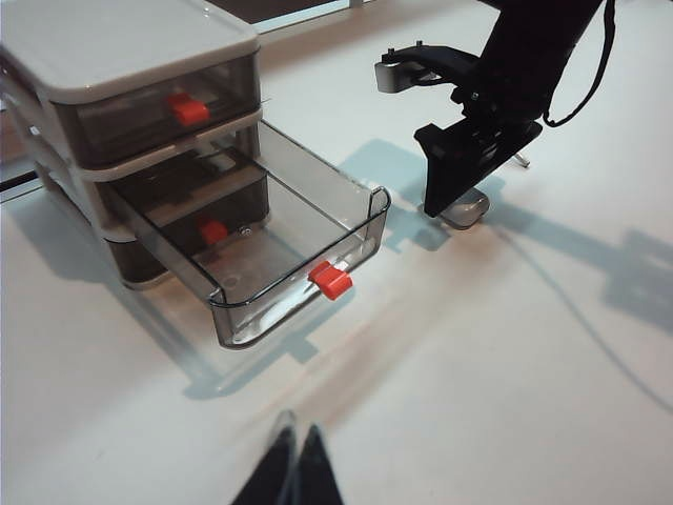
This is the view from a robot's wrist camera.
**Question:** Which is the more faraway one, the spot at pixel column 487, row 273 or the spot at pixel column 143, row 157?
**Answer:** spot at pixel column 487, row 273

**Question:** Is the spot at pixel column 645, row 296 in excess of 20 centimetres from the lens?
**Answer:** yes

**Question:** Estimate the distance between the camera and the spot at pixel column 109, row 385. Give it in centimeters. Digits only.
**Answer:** 29.8

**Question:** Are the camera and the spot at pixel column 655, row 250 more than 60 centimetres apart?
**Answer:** no

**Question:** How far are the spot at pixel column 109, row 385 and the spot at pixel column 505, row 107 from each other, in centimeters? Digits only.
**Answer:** 32.4

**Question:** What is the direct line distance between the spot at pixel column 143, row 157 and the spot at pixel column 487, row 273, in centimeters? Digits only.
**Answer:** 26.6

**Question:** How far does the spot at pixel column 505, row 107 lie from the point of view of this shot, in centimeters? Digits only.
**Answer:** 34.3

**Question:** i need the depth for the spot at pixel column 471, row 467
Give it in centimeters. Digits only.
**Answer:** 27.6

